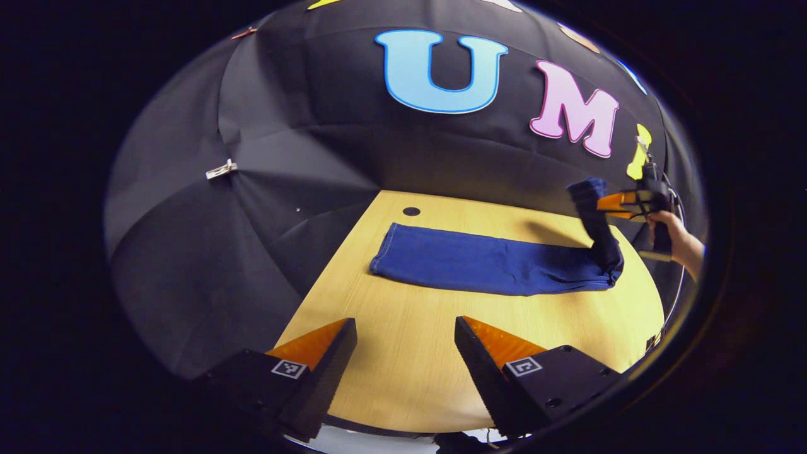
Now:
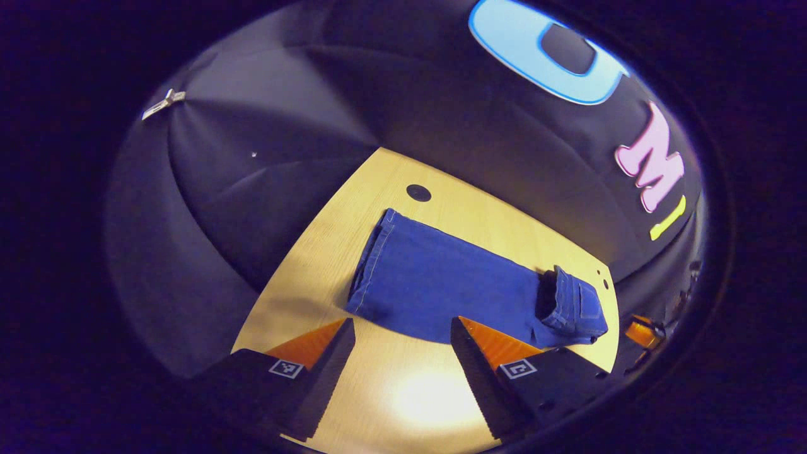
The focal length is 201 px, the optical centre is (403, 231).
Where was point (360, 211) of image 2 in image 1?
[371, 232]
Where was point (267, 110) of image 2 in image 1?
[300, 179]
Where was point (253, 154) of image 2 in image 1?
[298, 209]
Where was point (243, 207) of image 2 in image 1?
[297, 245]
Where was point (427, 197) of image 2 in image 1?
[418, 212]
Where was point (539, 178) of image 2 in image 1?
[492, 174]
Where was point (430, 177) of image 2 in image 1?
[419, 200]
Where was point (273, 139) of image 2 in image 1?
[309, 197]
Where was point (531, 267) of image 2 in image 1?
[510, 237]
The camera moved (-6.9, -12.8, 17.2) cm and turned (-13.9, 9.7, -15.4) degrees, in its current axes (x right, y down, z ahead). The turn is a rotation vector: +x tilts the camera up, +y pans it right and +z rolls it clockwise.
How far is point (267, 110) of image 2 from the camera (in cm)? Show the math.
Match in image 1: (300, 179)
Lens distortion: too large to triangulate
Depth by eye ≈ 23.4 cm
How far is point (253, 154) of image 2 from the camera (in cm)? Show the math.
Match in image 1: (298, 209)
Lens distortion: too large to triangulate
Depth by eye ≈ 29.5 cm
